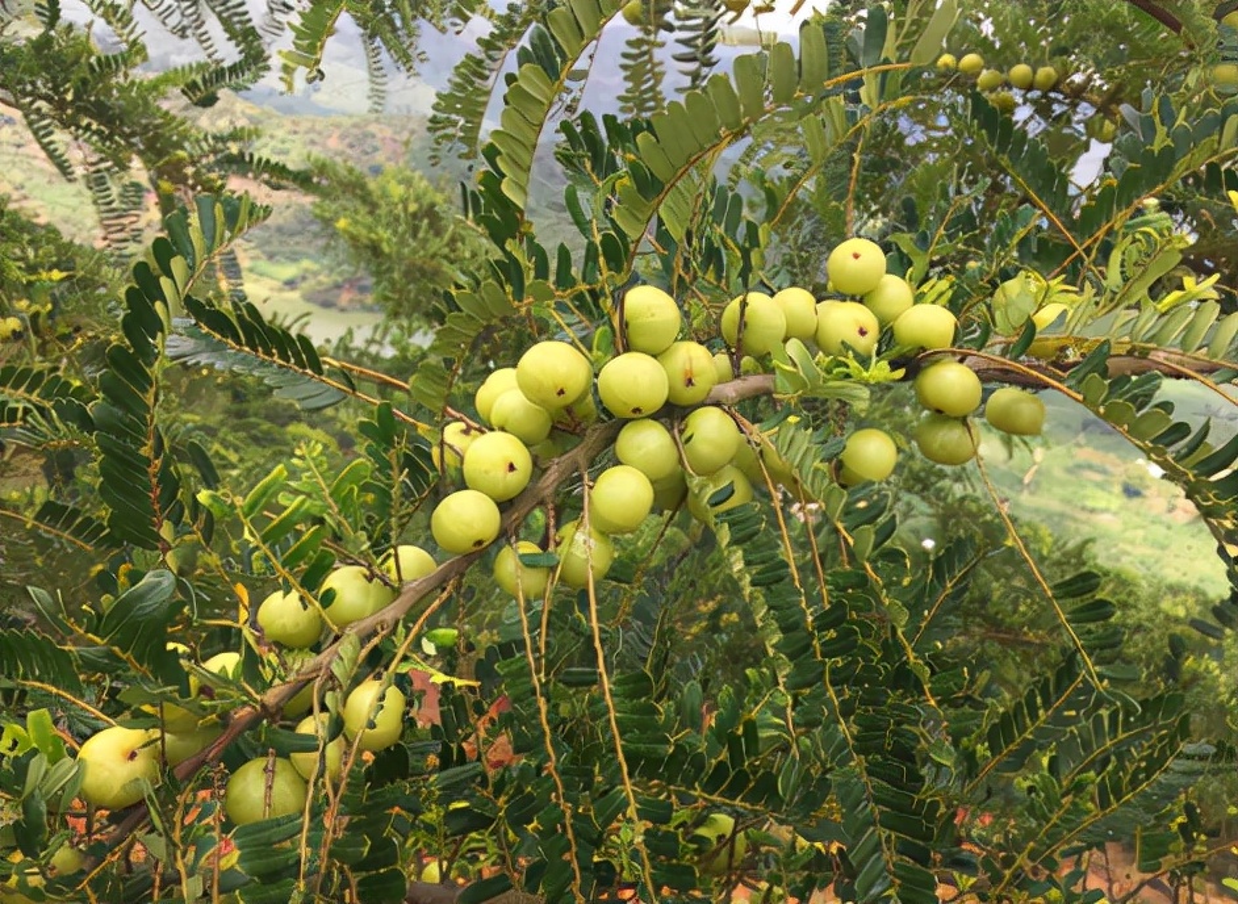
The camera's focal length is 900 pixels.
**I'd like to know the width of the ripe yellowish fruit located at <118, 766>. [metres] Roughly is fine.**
0.03 metres.

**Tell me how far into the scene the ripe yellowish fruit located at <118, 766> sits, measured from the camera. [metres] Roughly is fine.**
0.30 metres.

